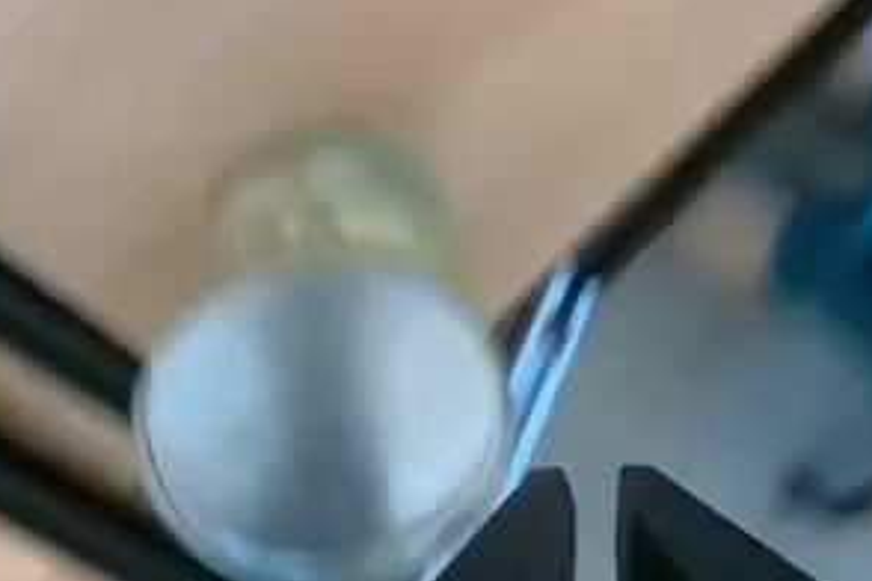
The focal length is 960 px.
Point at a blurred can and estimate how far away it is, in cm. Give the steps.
Position in the image: (324, 401)
Edge pixels: (131, 404), (491, 341)
Span in pixels = √((491 - 131)² + (404 - 341)²) = 365 px
Actual span ≈ 6.6 cm
Depth = focal length · actual span / span in pixels = 960 · 6.6 / 365 = 17.4 cm
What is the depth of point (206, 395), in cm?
17.1
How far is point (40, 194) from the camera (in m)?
0.245
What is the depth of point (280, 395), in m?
0.172
